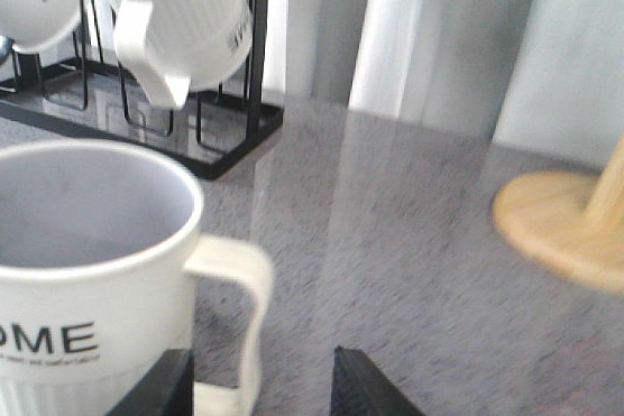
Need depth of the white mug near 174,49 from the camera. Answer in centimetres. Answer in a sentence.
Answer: Its depth is about 34.5 cm.
